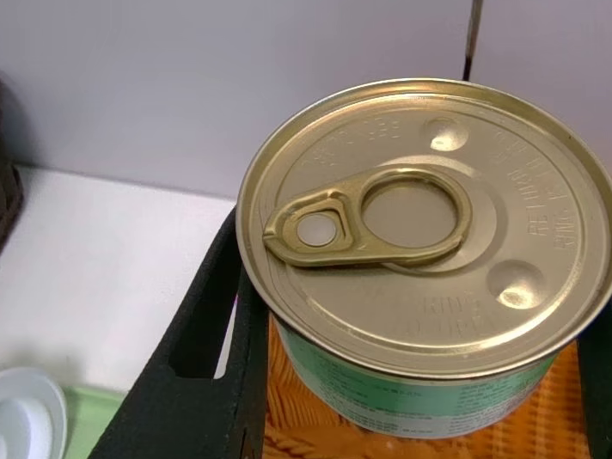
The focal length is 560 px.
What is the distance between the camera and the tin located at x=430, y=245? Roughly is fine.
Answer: 103 mm
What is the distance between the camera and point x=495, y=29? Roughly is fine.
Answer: 265 mm
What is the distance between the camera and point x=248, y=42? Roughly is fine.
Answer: 318 mm
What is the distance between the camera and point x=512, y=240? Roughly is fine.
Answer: 104 mm
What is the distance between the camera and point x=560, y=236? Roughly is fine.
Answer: 102 mm
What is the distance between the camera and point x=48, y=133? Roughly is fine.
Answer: 454 mm
